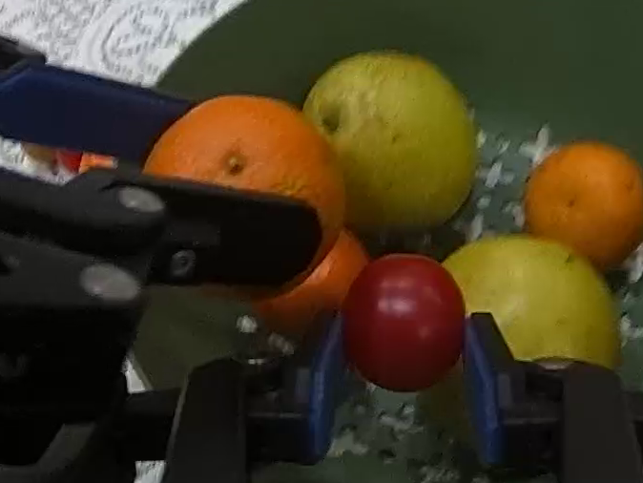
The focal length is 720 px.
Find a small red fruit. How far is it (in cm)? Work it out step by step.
Pixel: (404, 325)
Endpoints: (404, 254), (404, 391)
Span in the image = 391 - 254 = 137 px
True span ~ 2.9 cm
Depth = focal length * true span / span in the image = 720 * 2.9 / 137 = 15.2 cm
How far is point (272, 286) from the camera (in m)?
0.14
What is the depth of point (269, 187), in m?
0.15
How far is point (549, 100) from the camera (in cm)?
27.6
